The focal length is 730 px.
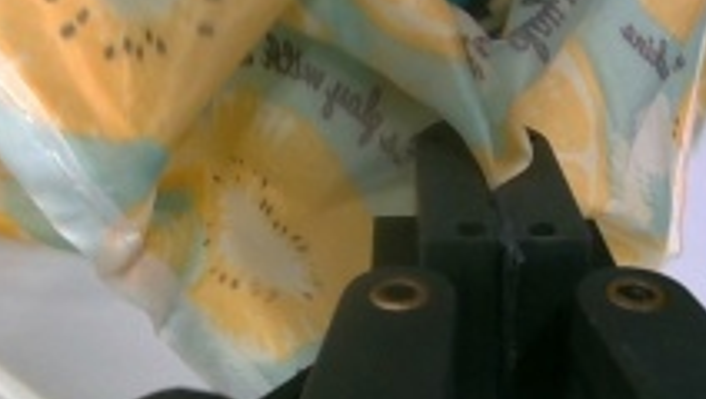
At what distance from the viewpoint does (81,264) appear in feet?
0.699

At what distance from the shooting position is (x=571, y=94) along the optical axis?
0.114 metres

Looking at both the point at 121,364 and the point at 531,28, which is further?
the point at 121,364

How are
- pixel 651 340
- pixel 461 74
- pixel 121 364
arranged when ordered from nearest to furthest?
pixel 651 340
pixel 461 74
pixel 121 364

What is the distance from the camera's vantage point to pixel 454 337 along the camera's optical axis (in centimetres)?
6.8

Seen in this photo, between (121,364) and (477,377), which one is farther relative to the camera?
(121,364)

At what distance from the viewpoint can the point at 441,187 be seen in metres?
0.091

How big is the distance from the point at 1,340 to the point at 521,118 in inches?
6.30

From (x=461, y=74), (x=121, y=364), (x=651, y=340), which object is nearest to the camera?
(x=651, y=340)

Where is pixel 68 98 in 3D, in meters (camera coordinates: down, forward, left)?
(-0.013, 0.091, 0.035)

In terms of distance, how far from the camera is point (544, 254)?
0.078 meters

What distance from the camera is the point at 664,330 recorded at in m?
0.065

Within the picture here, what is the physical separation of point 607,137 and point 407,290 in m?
0.061

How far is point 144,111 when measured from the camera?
0.306 feet

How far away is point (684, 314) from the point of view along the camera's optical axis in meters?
0.068

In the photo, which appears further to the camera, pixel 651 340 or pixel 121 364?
pixel 121 364

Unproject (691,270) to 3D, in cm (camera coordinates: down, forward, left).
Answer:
(2.8, 27.5, -13.1)

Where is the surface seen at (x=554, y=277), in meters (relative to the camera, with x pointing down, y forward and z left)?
(0.009, 0.079, -0.022)

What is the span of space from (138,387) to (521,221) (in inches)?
6.15

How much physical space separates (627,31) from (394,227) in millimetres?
55

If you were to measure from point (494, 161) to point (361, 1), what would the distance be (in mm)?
28

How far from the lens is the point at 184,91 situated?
0.094 m

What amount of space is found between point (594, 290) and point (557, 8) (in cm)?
5.3
